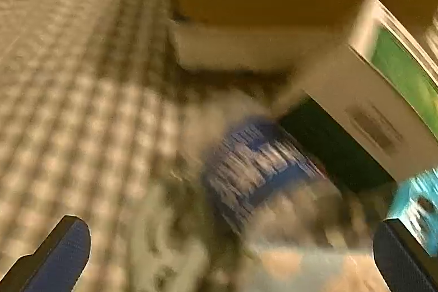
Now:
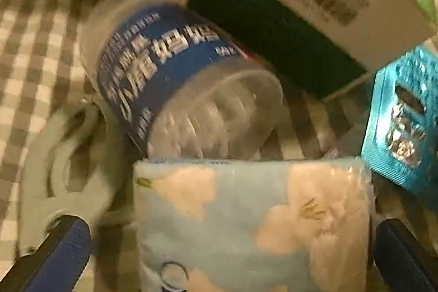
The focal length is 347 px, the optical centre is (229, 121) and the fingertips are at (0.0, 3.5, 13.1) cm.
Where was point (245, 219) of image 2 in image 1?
[314, 285]
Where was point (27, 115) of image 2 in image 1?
[129, 182]
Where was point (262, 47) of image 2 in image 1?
[324, 156]
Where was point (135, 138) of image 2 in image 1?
[229, 217]
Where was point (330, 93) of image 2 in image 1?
[365, 190]
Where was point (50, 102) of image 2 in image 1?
[146, 173]
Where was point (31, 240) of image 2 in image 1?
[141, 285]
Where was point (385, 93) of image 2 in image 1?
[407, 198]
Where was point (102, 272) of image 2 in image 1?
out of view
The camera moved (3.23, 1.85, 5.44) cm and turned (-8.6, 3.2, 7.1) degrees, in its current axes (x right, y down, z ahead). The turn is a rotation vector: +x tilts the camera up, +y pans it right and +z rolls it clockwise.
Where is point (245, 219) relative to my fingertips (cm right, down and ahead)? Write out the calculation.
In image 1: (314, 285)
Lens distortion: too large to triangulate
Estimated depth ≈ 9.6 cm
Right of the camera = (x - centre x) · depth / focal length = (245 - 229) · 9.6 / 347 = 0.4 cm
Down from the camera = (y - centre y) · depth / focal length = (219 - 121) · 9.6 / 347 = 2.7 cm
Offset = (right, down, depth) - fingertips = (0.4, 2.7, 9.6) - (0.0, 3.5, 13.1) = (0.4, -0.8, -3.5) cm
Would closing now pinch that exact spot? maybe
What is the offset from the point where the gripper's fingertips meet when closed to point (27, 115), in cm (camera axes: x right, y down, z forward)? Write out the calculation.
In image 1: (129, 182)
Lens distortion: too large to triangulate
Estimated depth ≈ 15.7 cm
Right of the camera ≈ -10.4 cm
Down from the camera ≈ -0.3 cm
Offset = (right, down, depth) - fingertips = (-10.4, -0.3, 15.7) - (0.0, 3.5, 13.1) = (-10.4, -3.8, 2.6) cm
Would closing now pinch that exact spot? no
